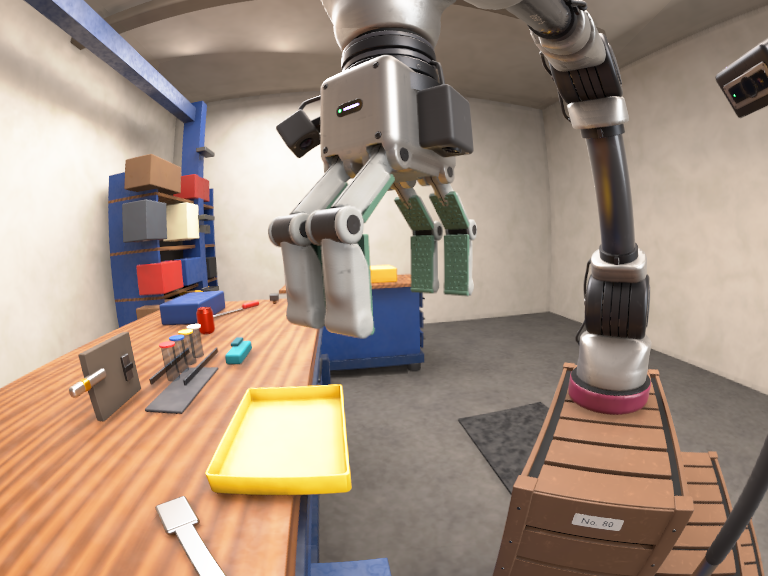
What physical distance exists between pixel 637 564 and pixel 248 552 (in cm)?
51.4

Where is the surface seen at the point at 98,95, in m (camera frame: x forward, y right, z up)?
(1.874, -2.630, 1.773)

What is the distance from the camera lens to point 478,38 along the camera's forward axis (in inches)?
102.35

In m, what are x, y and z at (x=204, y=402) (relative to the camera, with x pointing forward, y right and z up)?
(0.622, -0.392, -0.250)

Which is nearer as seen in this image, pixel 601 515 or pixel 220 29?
pixel 601 515

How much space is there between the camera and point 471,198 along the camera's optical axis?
14.376 ft

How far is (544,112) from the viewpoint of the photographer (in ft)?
14.121

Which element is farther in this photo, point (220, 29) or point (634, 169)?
point (634, 169)

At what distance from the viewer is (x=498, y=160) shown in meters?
4.362

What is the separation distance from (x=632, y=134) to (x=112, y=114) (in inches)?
216.98

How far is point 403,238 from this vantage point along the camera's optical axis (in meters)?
4.321

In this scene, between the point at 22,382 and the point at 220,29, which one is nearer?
the point at 22,382

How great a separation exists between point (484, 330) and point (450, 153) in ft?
13.471

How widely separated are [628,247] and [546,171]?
487.1cm

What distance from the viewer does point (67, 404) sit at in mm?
504

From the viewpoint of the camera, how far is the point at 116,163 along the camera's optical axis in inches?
94.34

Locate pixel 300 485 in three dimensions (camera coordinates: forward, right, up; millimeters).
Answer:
(371, -109, -257)

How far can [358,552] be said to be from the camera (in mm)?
1015

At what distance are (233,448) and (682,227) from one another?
3778 millimetres

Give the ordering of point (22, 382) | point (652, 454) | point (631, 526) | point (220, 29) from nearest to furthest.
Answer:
point (631, 526) < point (652, 454) < point (22, 382) < point (220, 29)

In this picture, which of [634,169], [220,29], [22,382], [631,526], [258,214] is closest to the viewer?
[631,526]

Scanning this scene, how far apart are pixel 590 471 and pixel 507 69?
422.8 centimetres

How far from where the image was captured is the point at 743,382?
1566 millimetres
